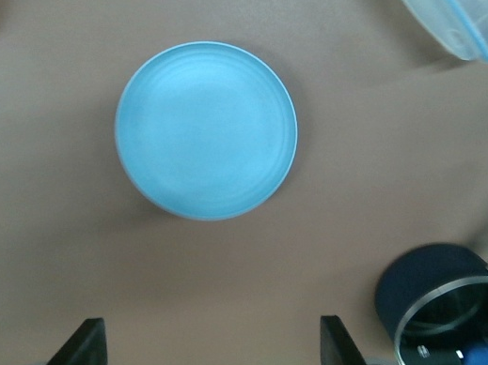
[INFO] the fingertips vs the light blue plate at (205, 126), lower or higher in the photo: lower
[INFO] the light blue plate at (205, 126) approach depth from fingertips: 26.1 cm
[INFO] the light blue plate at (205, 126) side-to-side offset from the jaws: left: 2.4 cm
